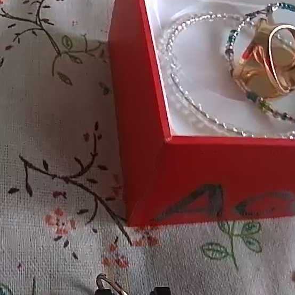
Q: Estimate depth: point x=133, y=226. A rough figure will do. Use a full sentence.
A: Relative to the camera, point x=133, y=226 sits at a depth of 13 cm.
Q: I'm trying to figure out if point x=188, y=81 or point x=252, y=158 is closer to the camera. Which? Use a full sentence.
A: Comparing how far point x=188, y=81 and point x=252, y=158 are from the camera, the nearer is point x=252, y=158.
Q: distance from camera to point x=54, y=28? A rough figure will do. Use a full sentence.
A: Looking through the camera, point x=54, y=28 is about 17 cm away.
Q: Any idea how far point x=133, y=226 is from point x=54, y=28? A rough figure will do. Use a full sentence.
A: Between point x=133, y=226 and point x=54, y=28, the distance is 10 cm.
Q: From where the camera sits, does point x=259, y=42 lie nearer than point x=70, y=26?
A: Yes
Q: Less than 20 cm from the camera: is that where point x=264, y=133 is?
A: Yes
